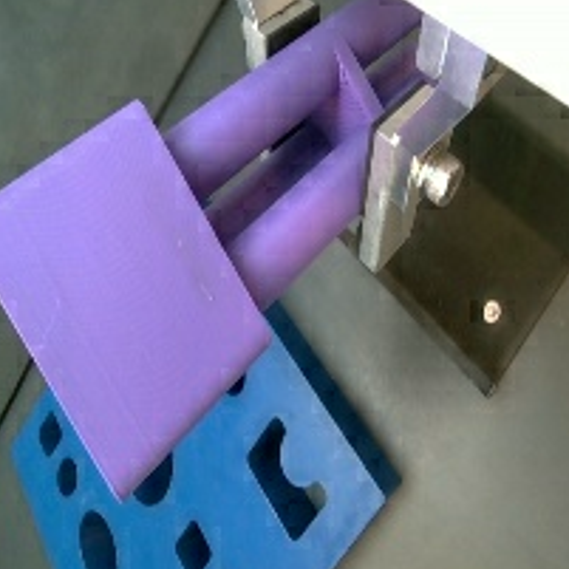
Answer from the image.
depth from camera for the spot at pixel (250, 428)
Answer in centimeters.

It's roughly 29 cm from the lens.

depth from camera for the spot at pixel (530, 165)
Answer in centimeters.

It's roughly 25 cm from the lens.

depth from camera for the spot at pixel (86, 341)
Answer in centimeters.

It's roughly 10 cm from the lens.

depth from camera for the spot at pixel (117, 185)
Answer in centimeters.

It's roughly 10 cm from the lens.

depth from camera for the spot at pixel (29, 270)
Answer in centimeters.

It's roughly 9 cm from the lens.

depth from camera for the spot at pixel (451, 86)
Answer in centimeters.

It's roughly 11 cm from the lens.

